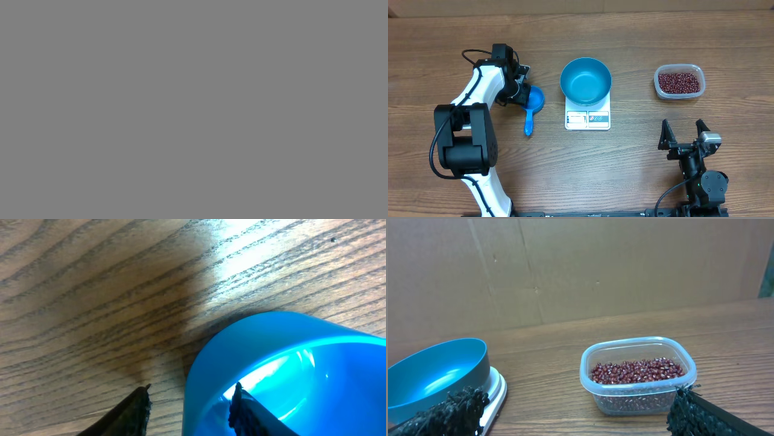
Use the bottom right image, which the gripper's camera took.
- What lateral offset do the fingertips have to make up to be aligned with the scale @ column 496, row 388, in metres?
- left: 0.146 metres
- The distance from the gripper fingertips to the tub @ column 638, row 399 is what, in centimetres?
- 19.3 centimetres
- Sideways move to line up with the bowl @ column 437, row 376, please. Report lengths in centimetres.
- left: 27.2 centimetres
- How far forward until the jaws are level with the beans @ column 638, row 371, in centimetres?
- 17.4 centimetres
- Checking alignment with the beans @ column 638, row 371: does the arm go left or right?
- right
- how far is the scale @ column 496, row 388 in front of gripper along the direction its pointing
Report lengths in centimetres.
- 19.4 centimetres
